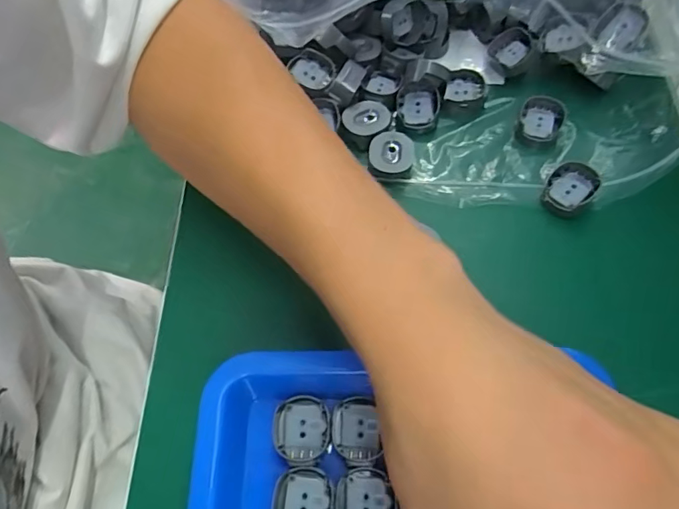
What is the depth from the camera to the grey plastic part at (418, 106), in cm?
30.0
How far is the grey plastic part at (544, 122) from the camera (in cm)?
29.4
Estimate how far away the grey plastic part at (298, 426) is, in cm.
22.4
